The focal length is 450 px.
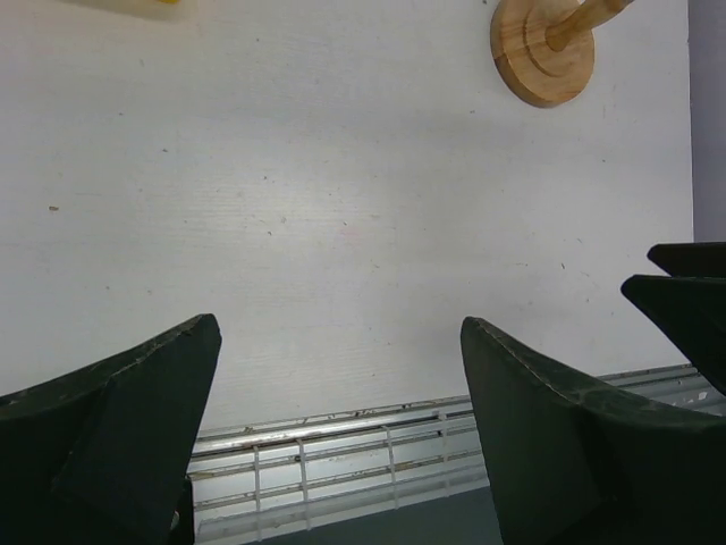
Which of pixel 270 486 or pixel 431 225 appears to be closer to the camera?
pixel 270 486

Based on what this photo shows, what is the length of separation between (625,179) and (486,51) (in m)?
0.280

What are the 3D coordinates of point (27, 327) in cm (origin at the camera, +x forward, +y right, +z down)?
(37.4, -27.7, 4.3)

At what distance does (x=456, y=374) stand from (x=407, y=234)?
6.92 inches

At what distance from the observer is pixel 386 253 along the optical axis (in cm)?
49.5

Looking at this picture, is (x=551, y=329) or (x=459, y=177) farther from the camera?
(x=551, y=329)

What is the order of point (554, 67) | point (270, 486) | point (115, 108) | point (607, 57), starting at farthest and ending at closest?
1. point (607, 57)
2. point (554, 67)
3. point (270, 486)
4. point (115, 108)

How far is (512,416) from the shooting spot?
10.2 centimetres

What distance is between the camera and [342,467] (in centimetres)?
47.7

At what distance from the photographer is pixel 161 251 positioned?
1.352 feet

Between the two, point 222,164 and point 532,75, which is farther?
point 532,75

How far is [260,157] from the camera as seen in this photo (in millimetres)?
445

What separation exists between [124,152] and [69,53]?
0.093 metres

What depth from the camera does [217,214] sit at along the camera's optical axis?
0.430 metres

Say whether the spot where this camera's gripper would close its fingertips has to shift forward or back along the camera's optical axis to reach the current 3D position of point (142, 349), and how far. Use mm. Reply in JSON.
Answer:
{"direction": "back", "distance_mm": 39}

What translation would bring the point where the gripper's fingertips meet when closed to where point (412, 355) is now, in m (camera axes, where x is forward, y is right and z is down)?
(0.358, 0.071, 0.073)

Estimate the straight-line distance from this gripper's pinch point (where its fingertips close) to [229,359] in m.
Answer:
0.314

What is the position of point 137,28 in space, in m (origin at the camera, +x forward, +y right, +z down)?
(0.405, -0.199, -0.228)

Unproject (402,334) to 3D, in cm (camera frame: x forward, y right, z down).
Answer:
(50.2, 5.4, 6.5)

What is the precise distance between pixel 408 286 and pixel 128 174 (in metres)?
0.305

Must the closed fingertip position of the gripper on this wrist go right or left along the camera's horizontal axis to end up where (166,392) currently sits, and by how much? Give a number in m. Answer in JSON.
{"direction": "left", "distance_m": 0.041}

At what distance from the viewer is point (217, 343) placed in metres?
0.151

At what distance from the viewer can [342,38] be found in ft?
1.564

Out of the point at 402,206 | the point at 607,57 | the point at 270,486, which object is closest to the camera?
the point at 270,486

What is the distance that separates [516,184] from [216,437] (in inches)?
17.91

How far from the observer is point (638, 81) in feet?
2.110

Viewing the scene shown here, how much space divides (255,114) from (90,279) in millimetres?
220
